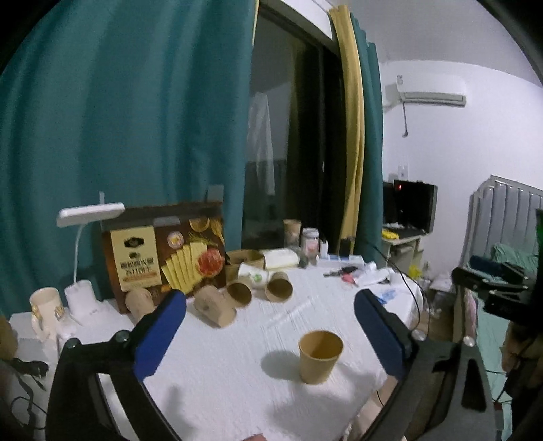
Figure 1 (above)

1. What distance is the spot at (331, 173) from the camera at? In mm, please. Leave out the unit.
1291
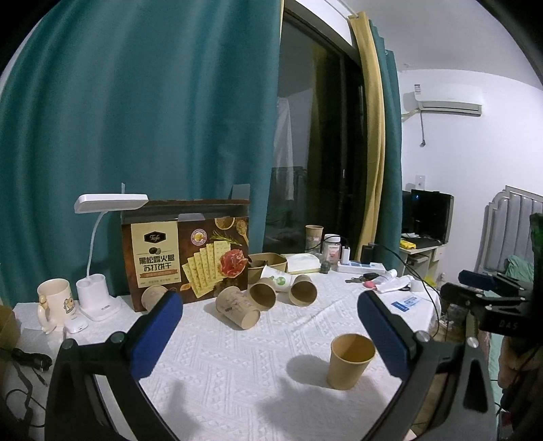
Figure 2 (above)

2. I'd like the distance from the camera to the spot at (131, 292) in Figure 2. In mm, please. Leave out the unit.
399
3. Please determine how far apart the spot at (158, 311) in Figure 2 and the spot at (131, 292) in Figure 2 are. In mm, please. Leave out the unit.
433
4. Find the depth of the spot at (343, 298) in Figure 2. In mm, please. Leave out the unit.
560
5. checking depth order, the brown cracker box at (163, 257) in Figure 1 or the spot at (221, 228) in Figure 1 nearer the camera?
brown cracker box at (163, 257) in Figure 1
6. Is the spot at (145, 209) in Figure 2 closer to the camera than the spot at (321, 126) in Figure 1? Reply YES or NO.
YES
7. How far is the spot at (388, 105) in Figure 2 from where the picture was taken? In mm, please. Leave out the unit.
1019
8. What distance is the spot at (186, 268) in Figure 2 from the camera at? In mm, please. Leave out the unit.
479
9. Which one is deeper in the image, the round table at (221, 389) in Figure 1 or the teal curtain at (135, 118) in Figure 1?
teal curtain
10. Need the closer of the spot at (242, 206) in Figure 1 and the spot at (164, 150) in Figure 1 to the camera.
spot at (164, 150) in Figure 1
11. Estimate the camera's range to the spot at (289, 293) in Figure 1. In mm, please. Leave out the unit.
551
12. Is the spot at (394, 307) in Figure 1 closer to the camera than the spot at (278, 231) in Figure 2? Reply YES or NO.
YES
